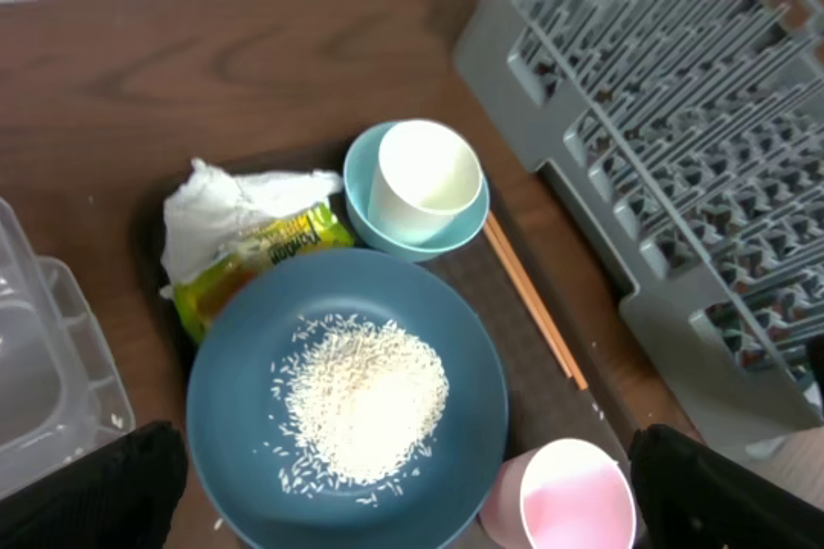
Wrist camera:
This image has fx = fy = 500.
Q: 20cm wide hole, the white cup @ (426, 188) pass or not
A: yes
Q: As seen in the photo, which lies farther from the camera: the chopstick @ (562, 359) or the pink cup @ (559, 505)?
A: the chopstick
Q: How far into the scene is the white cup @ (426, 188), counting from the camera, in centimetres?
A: 36.0cm
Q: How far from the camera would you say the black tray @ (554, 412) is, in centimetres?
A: 39.8cm
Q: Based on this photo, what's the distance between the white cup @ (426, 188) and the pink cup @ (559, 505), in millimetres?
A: 238mm
